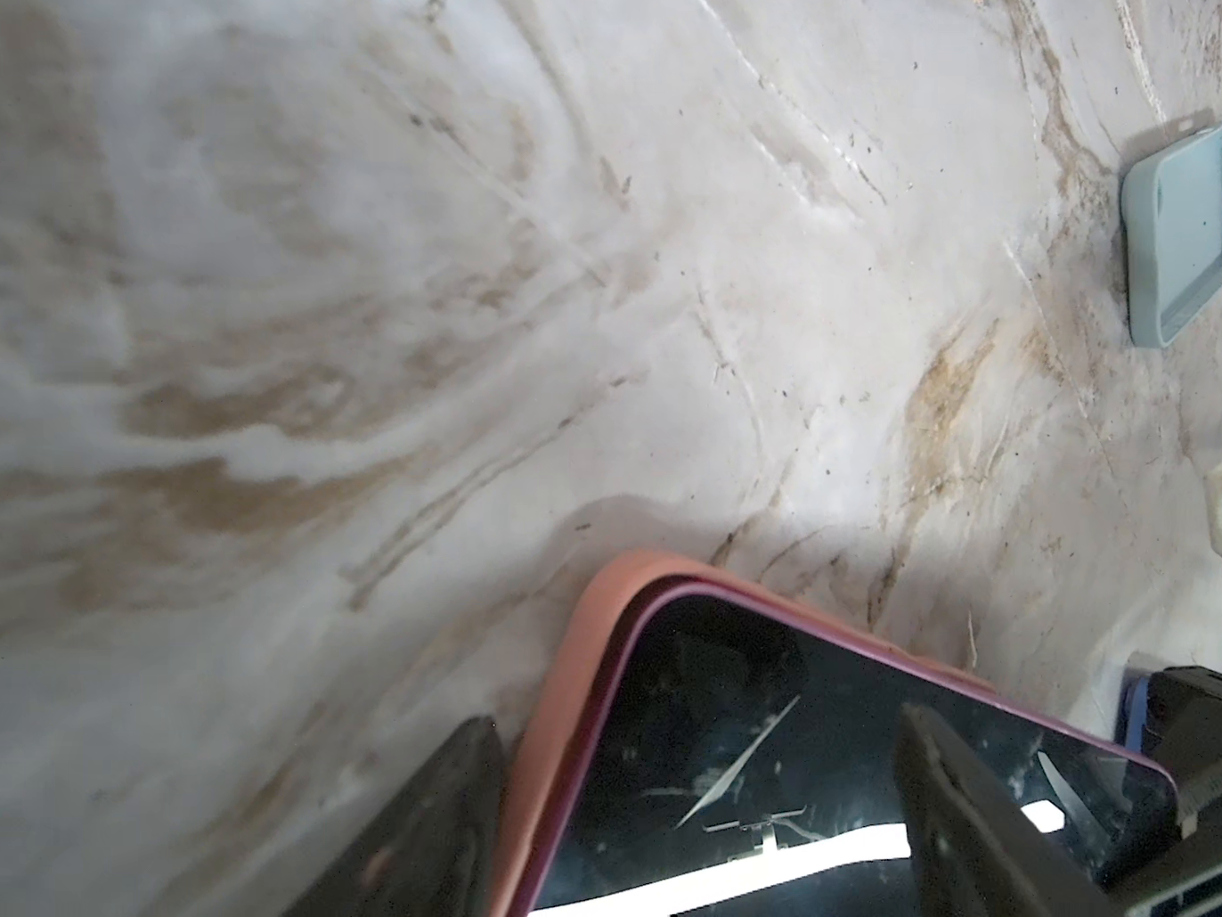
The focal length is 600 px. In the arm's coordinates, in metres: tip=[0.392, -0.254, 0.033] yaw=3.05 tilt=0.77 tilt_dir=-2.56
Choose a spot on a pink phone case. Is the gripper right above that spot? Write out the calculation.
Pink phone case: pixel (546, 755)
Going straight down, the gripper lands at: (658, 731)
Error right in the image ~ -0.017 m
Error up in the image ~ -0.001 m
Image right, in the arm's axes = (cos(yaw), sin(yaw)) = (cos(3.05), sin(3.05)) = (-0.996, 0.091)
Image up, in the arm's axes = (-sin(yaw), cos(yaw)) = (-0.091, -0.996)
Move = error right * image right + error up * image up = -0.017 * (-0.996, 0.091) + (-0.001) * (-0.091, -0.996) = (0.017, -0.001) m
Goal = tip + move = (0.392, -0.254) + (0.017, -0.001) = (0.409, -0.255) m
Distance to move = sqrt(0.017**2 + (-0.001)**2) = 0.017 m
Lined up (within 0.02 m)? 0.017 < 0.02, so yes
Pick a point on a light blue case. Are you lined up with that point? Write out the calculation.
Light blue case: pixel (1182, 198)
Going straight down, the gripper lands at: (658, 731)
Error right in the image ~ 0.302 m
Error up in the image ~ 0.142 m
Image right, in the arm's axes = (cos(yaw), sin(yaw)) = (cos(3.05), sin(3.05)) = (-0.996, 0.091)
Image up, in the arm's axes = (-sin(yaw), cos(yaw)) = (-0.091, -0.996)
Move = error right * image right + error up * image up = 0.302 * (-0.996, 0.091) + 0.142 * (-0.091, -0.996) = (-0.314, -0.114) m
Goal = tip + move = (0.392, -0.254) + (-0.314, -0.114) = (0.078, -0.368) m
Distance to move = sqrt((-0.314)**2 + (-0.114)**2) = 0.334 m
Lined up (within 0.02 m)? 0.334 >= 0.02, so no
